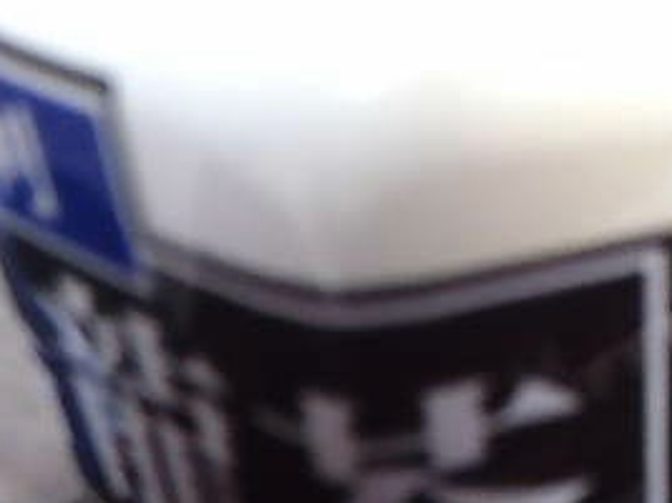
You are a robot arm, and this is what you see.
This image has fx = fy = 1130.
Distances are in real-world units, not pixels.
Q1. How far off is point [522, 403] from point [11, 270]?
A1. 1.2 inches

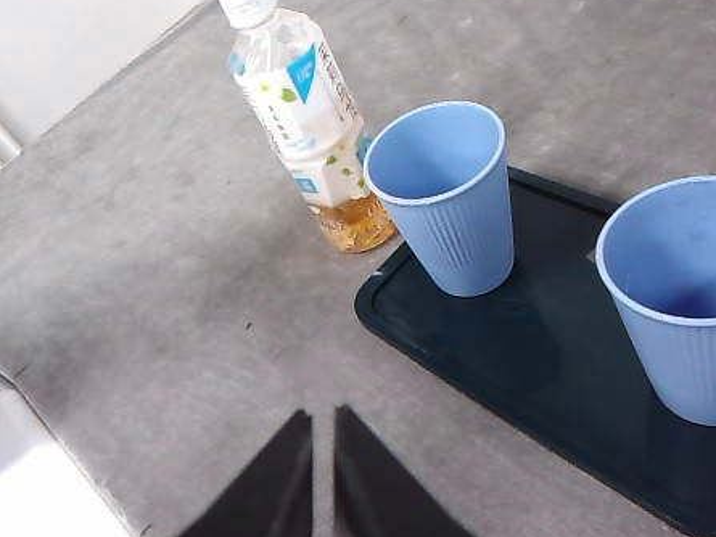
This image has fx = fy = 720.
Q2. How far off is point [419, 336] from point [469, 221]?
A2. 3.7 inches

